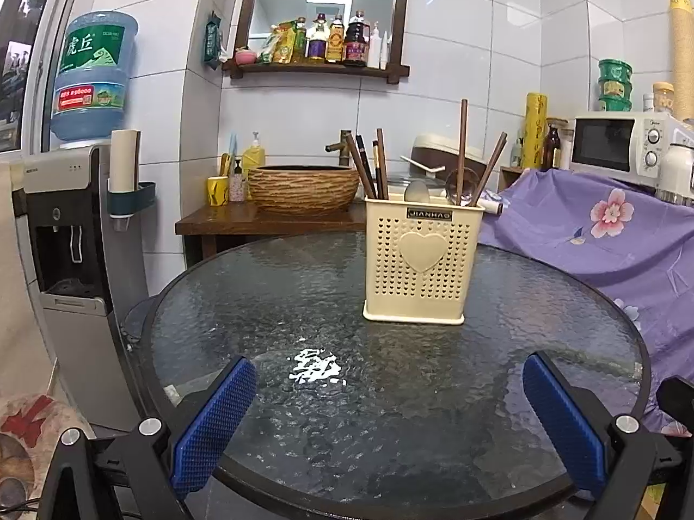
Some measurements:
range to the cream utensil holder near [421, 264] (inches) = 16.0
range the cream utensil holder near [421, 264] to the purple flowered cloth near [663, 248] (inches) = 26.6
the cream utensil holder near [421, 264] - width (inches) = 5.2
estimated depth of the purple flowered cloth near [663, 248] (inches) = 24.6
